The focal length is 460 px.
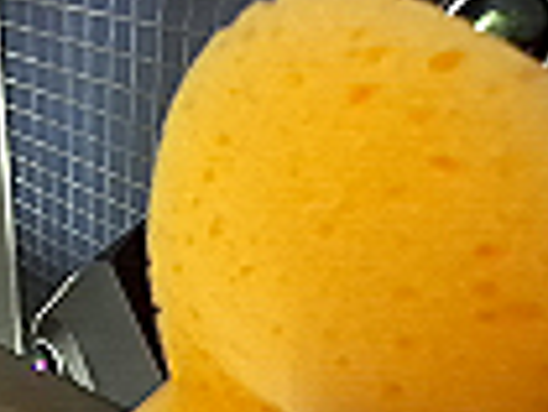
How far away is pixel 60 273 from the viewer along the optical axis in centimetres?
95.9

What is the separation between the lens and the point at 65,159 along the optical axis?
844 millimetres

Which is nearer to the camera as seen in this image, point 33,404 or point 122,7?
point 33,404

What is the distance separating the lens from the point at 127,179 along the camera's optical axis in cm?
77.2

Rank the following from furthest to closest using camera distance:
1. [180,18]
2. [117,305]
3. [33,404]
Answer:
[180,18] > [117,305] > [33,404]

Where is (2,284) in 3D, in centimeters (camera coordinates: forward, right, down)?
(104.8, -63.4, 18.3)

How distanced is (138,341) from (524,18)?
0.38 m

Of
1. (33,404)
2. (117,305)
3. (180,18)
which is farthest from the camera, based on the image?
(180,18)

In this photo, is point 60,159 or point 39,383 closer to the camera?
point 39,383

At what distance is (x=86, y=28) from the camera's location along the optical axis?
72.8 cm

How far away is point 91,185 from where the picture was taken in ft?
2.71

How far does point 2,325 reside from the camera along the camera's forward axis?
108.6 cm

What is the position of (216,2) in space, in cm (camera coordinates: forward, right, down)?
(59.7, -7.4, -26.3)

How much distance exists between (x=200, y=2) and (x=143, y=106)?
185mm

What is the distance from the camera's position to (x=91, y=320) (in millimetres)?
460

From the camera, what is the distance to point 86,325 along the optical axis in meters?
0.47

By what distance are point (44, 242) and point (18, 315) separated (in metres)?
0.29

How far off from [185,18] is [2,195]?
0.62m

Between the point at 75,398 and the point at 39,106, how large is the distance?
752 millimetres

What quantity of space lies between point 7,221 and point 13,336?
317 mm

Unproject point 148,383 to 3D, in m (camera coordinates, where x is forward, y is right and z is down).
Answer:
(0.420, -0.118, 0.167)

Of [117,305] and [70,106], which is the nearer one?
[117,305]

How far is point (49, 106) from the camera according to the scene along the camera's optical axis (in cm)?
82.7
